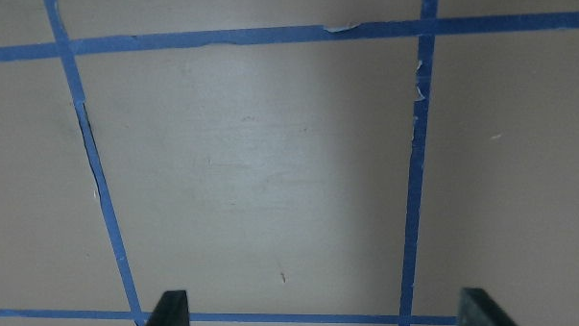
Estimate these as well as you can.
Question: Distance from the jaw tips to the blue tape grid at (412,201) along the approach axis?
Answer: 17.6 cm

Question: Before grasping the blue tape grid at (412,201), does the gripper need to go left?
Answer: no

